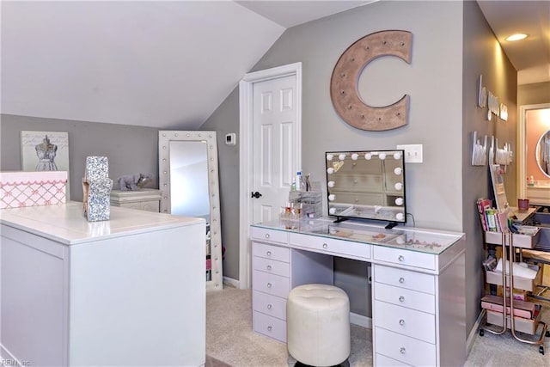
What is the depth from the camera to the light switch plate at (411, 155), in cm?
243.9
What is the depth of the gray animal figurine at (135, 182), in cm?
332.0
